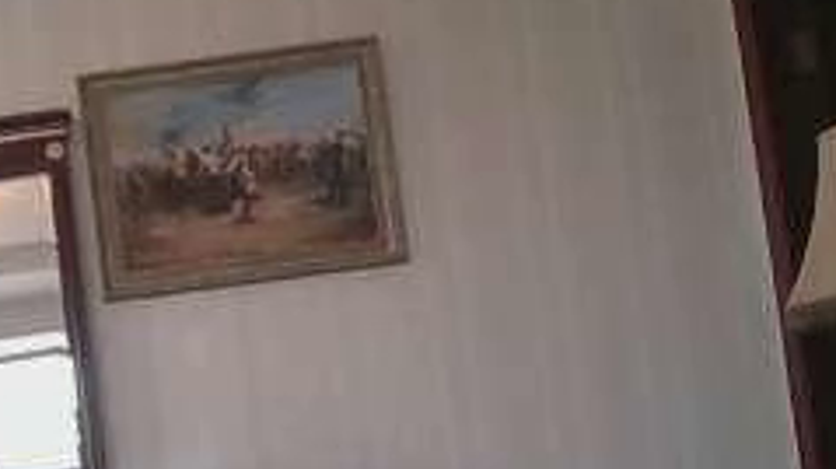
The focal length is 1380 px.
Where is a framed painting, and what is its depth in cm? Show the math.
Pixel: (239, 169)
Opposite edges: (91, 190), (389, 149)
Size in pixels = sqrt((389 - 91)^2 + (190 - 149)^2) = 301 px
Physical size: about 78.4 cm
Distance = focal length * physical size / size in pixels = 1380 * 78.4 / 301 = 359.4 cm
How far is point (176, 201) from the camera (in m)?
3.576
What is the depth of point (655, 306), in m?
3.538
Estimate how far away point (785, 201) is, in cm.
340.7
